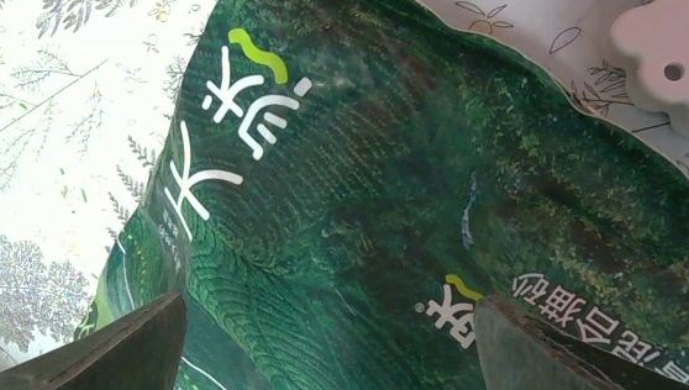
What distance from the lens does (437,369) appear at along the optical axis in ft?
0.492

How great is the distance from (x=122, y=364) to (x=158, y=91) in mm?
193

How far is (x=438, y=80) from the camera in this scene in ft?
0.532

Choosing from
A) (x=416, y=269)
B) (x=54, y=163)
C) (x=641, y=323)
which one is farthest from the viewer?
(x=54, y=163)

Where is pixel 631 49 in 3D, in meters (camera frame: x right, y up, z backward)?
(0.085, 0.042, -0.162)

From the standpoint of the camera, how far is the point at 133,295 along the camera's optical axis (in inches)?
8.08

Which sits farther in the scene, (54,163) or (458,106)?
(54,163)

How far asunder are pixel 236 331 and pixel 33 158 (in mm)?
228

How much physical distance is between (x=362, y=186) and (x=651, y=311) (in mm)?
83

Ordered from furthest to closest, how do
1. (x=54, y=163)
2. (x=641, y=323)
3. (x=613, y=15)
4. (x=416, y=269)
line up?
1. (x=54, y=163)
2. (x=613, y=15)
3. (x=416, y=269)
4. (x=641, y=323)

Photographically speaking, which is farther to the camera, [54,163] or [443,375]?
[54,163]

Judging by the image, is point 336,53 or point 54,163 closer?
point 336,53

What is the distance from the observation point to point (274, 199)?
16.3 cm

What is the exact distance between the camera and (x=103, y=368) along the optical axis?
9.4cm

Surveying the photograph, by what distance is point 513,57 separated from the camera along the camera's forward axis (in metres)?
0.168

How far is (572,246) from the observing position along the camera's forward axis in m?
0.146

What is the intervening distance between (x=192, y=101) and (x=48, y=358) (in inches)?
4.29

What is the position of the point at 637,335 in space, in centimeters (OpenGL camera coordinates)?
(7.3, -3.5, -13.2)

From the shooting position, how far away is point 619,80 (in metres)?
0.183

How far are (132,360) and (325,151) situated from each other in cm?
8.3

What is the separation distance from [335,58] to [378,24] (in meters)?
0.017

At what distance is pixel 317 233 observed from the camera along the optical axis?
0.517 ft

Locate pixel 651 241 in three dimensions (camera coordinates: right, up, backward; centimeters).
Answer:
(8.3, -1.3, -14.5)
